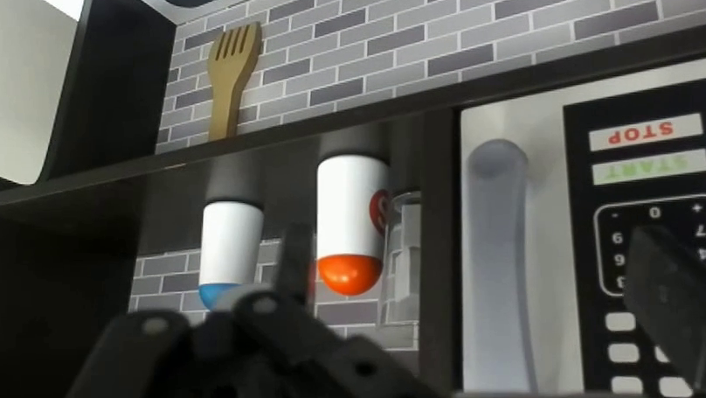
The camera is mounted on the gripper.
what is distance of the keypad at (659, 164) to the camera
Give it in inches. 8 inches
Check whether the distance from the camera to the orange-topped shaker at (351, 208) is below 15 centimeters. No
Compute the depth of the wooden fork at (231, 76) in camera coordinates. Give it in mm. 491 millimeters
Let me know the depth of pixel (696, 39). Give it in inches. 8 inches
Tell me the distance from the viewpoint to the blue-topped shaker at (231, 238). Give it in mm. 352 millimeters
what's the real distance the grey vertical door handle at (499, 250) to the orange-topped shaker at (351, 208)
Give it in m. 0.10 meters
